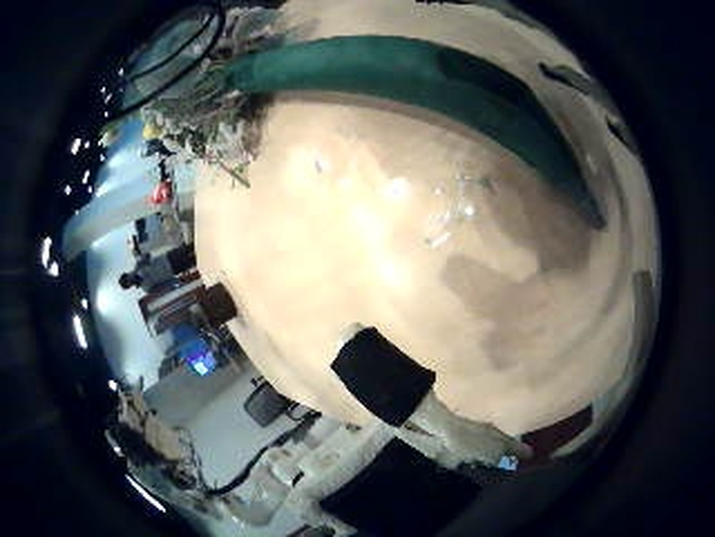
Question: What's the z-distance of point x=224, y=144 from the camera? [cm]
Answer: Approx. 11.9 centimeters.

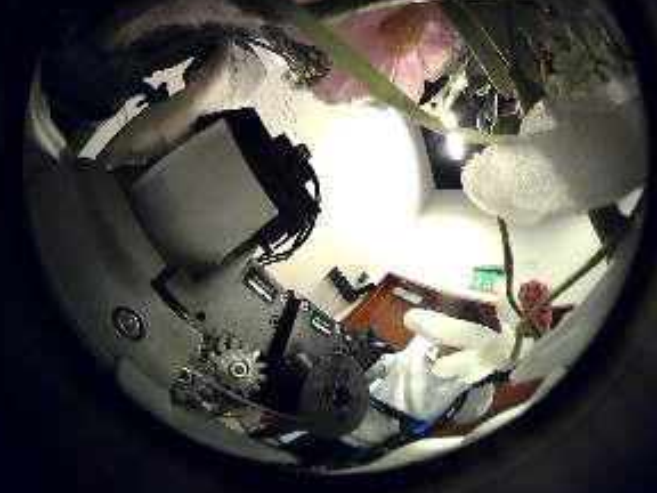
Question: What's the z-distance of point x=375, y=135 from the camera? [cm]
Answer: Approx. 140.6 centimeters.

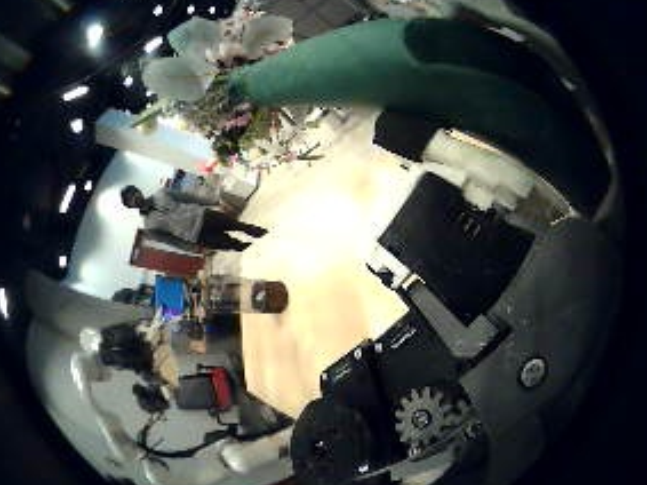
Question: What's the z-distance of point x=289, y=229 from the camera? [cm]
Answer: Approx. 65.0 centimeters.

